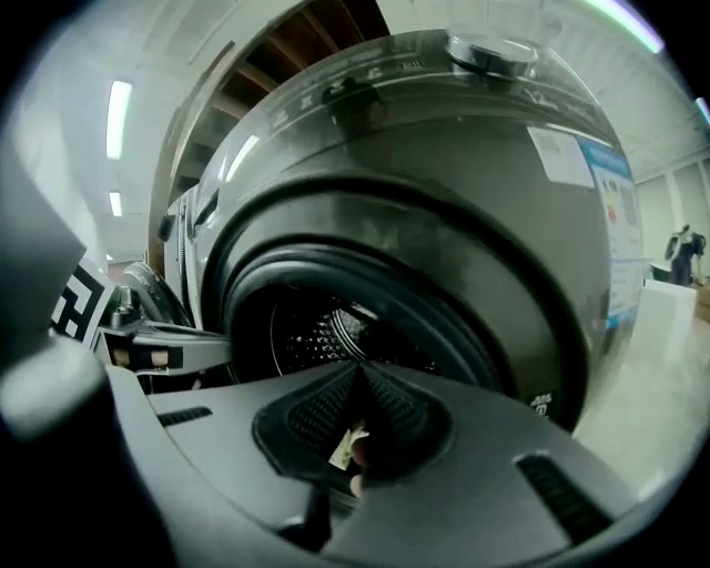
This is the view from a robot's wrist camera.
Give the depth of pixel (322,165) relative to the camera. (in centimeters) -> 10
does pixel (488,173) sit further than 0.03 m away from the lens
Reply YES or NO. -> YES
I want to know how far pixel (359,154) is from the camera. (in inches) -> 3
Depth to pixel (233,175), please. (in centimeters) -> 14
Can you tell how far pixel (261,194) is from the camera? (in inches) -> 5
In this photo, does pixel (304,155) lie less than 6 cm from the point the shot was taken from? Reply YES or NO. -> NO
